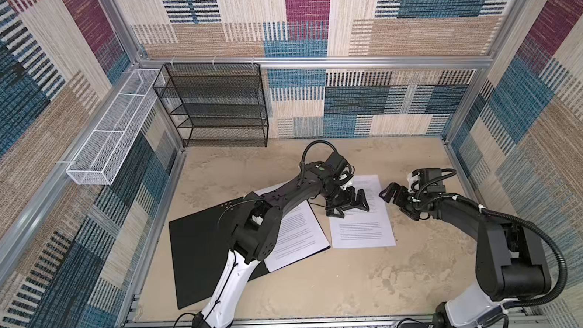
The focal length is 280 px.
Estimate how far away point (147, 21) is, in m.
0.866
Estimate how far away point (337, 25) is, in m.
0.886
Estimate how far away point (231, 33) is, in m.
0.899
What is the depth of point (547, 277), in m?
0.466
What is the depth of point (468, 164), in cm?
113.9
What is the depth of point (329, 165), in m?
0.820
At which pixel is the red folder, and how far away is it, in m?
(197, 236), 0.731 m
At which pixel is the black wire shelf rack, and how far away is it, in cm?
(210, 104), 112.3 cm
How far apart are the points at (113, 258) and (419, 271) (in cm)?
94.2
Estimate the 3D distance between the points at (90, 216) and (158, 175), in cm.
35.8
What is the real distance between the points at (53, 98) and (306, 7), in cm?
69.2
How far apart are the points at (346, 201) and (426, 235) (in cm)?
32.7
